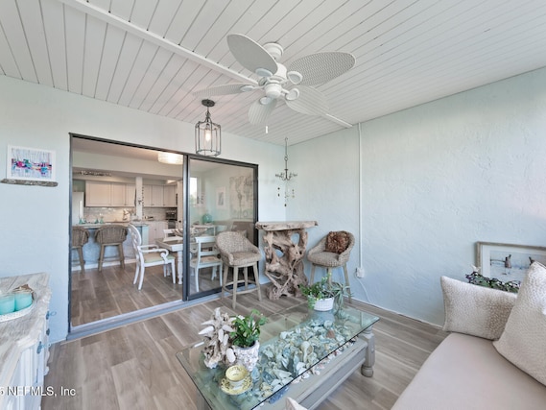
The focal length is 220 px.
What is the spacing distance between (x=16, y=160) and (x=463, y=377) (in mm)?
3502

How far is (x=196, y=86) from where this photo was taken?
209cm

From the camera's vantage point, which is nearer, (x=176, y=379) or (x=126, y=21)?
(x=126, y=21)

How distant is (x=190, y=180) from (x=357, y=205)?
233cm

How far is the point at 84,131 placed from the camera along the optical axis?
2.30 meters

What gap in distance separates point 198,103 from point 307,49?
1.32 m

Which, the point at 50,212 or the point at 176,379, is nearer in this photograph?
the point at 176,379

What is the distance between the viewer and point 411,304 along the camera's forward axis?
8.35 ft

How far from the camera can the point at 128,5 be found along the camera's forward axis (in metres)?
1.25

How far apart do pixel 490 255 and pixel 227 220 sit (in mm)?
3131

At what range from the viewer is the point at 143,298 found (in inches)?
125

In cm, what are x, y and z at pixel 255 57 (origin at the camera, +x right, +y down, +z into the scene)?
(-8, -74, 111)

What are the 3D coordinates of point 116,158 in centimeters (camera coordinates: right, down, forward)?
(-329, -97, 475)

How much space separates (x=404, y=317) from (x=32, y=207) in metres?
3.97

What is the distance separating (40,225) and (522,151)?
4382 mm

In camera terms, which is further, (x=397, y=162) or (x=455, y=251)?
(x=397, y=162)

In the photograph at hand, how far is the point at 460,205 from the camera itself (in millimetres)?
2249

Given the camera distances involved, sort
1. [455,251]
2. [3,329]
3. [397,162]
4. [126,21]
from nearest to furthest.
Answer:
[3,329] → [126,21] → [455,251] → [397,162]

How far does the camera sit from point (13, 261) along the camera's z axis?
1.98 m

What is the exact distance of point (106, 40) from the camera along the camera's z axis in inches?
60.4

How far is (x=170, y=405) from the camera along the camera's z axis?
1.45 meters

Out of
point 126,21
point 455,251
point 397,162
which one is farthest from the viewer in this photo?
point 397,162

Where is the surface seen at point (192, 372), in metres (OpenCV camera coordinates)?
(-0.43, 0.90, 1.21)
